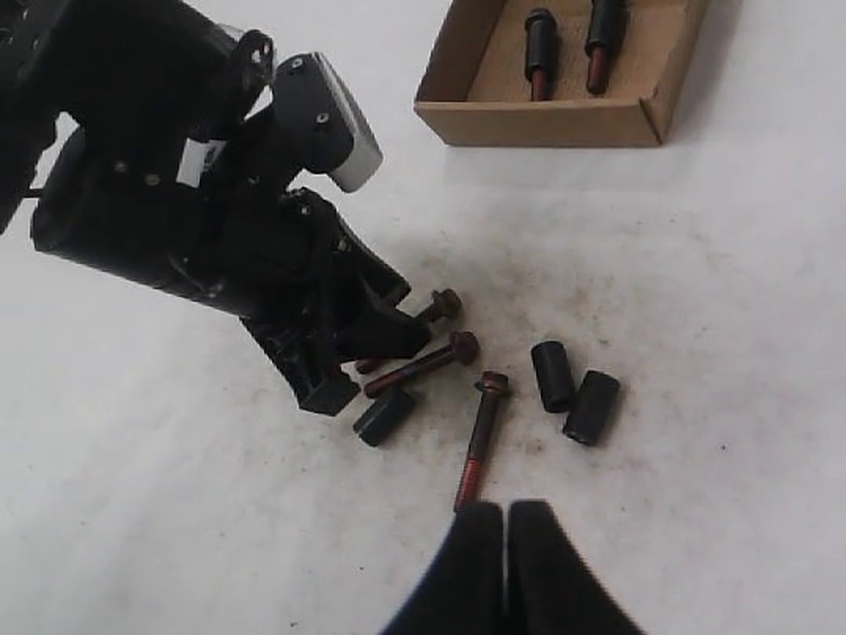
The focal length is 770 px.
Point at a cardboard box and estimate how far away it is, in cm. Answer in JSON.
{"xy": [480, 79], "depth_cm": 51.8}
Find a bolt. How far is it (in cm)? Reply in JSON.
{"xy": [463, 349], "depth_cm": 42.0}
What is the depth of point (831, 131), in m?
0.392
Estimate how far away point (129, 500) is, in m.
0.501
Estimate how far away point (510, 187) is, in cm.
47.0
